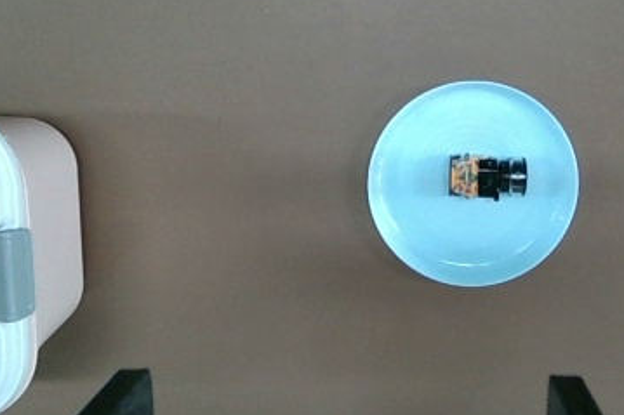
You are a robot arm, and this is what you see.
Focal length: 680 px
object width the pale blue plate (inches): 7.3
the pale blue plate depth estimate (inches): 24.2
